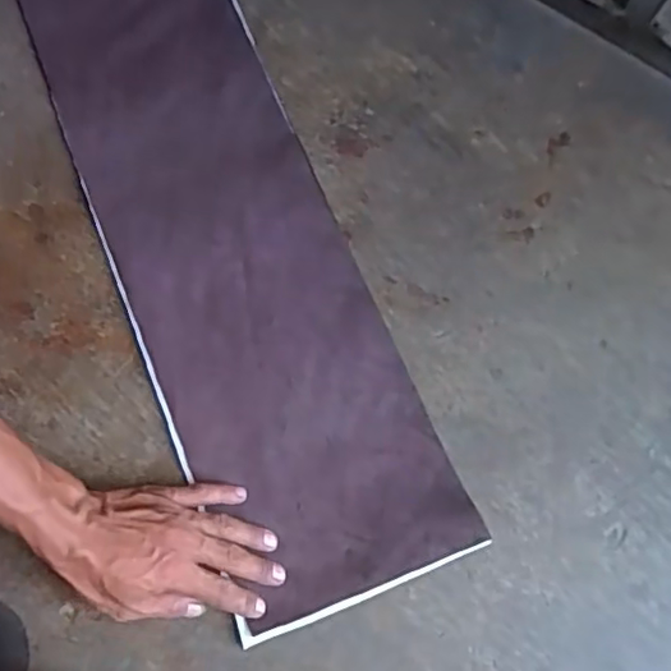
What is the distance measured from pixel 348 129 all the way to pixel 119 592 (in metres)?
0.46

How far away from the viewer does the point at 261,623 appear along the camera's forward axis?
0.56m

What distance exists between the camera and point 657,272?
0.71 m

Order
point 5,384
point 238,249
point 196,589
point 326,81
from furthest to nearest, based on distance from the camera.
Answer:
1. point 326,81
2. point 238,249
3. point 5,384
4. point 196,589

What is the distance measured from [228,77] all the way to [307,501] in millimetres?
400

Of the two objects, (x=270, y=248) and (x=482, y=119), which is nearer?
(x=270, y=248)

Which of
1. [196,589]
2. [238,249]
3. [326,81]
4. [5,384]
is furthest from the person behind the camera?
[326,81]

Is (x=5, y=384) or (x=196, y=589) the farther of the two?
(x=5, y=384)

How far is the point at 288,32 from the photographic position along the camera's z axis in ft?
2.36

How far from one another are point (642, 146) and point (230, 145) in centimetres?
40.2

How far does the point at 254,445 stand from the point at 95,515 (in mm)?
146

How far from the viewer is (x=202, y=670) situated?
1.789 ft

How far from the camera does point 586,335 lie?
67.7 centimetres

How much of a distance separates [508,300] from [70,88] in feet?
1.50

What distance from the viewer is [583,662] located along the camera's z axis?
595 millimetres

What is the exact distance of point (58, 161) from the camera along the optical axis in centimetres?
65.1

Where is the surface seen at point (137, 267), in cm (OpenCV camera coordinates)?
(-17.5, -6.0, 62.5)

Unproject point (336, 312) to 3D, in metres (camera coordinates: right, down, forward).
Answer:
(-0.001, -0.020, 0.642)

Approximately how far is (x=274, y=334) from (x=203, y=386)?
7.6 centimetres

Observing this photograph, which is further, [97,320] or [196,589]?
[97,320]

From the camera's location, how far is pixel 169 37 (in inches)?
27.43

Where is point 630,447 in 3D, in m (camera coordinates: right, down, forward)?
(0.245, 0.095, 0.652)

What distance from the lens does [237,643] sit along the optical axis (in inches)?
21.74
